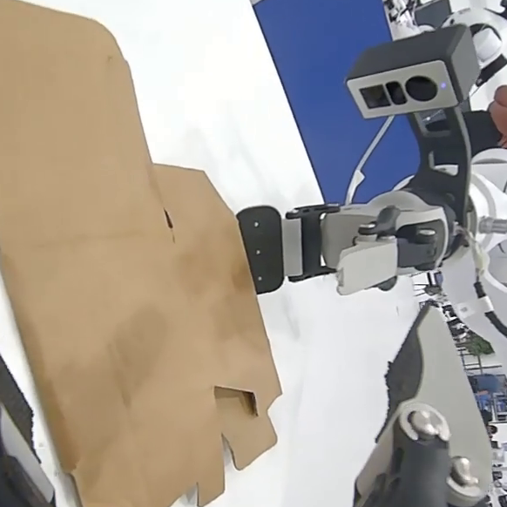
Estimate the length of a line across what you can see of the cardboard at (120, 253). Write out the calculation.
True size ≈ 22.9 cm
Edge pixels: (49, 9), (189, 489)
Apparent size = √((189 - 49)² + (489 - 9)²) = 500 px
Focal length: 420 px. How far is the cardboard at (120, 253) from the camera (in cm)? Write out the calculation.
Depth = focal length · true size / apparent size = 420 · 22.9 / 500 = 19.2 cm
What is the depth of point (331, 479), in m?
0.38
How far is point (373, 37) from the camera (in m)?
0.87
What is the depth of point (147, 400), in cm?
18.7
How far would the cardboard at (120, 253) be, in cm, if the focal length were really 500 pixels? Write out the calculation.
Depth = focal length · true size / apparent size = 500 · 22.9 / 500 = 22.9 cm
